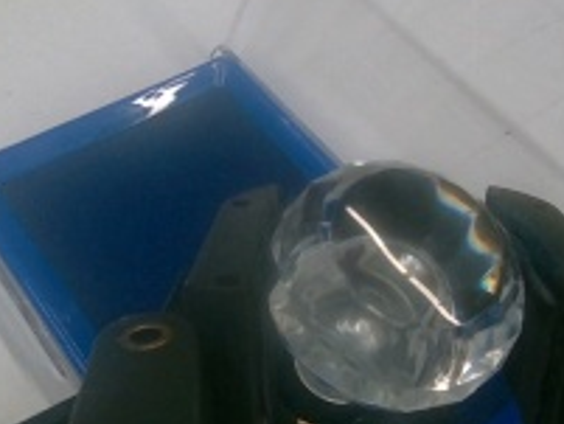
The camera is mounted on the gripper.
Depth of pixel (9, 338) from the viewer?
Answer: 0.147 meters
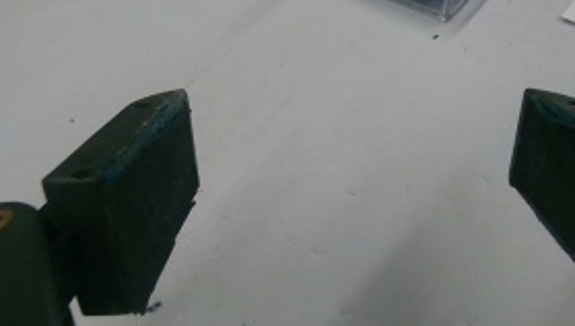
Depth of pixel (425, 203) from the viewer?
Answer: 0.148 meters
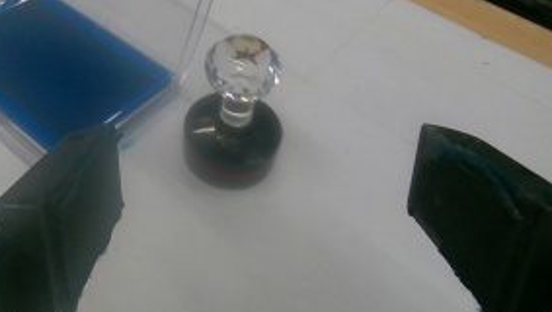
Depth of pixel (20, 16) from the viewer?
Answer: 0.255 meters
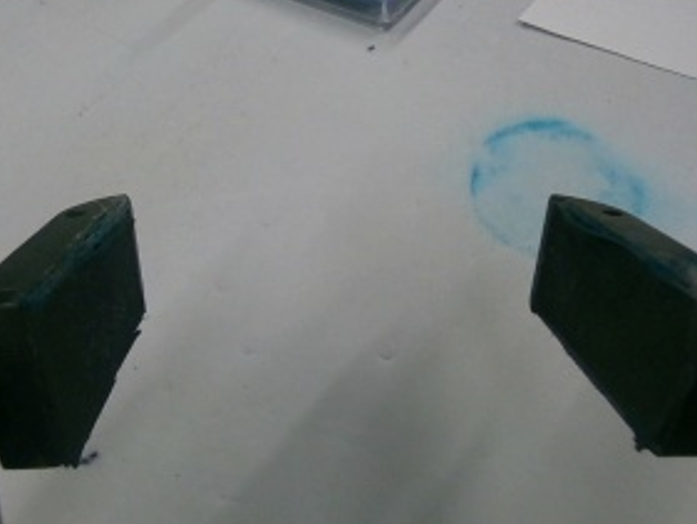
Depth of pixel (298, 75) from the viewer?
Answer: 0.194 meters
